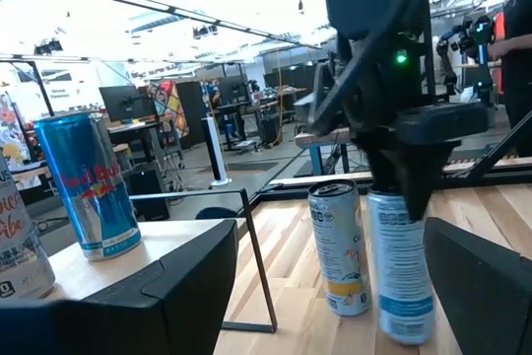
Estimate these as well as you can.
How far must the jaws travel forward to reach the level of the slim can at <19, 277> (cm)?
10.1 cm.
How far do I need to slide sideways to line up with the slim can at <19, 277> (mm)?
Left 222 mm.
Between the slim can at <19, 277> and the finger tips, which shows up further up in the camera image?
The finger tips.
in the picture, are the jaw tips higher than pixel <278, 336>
Yes.
